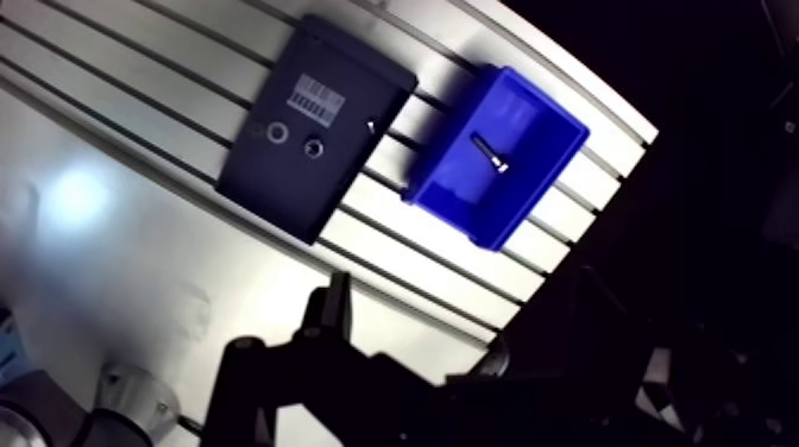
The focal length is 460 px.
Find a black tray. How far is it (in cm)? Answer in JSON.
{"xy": [293, 196], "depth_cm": 49.2}
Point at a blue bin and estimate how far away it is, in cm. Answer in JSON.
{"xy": [452, 196], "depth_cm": 48.4}
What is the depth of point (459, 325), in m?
0.571
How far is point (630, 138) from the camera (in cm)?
45.5
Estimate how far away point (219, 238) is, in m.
0.511
